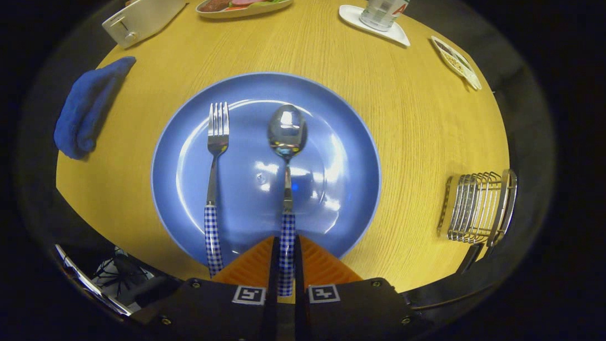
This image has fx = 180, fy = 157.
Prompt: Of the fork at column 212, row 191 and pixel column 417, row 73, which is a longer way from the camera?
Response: pixel column 417, row 73

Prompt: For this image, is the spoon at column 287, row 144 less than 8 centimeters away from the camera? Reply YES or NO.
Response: NO

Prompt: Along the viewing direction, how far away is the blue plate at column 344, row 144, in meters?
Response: about 0.178 meters

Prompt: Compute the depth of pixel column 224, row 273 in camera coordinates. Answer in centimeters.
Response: about 8.2 centimeters

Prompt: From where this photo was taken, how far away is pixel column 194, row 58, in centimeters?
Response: about 17.6 centimeters

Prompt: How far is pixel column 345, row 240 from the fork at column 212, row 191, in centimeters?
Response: about 13.2 centimeters

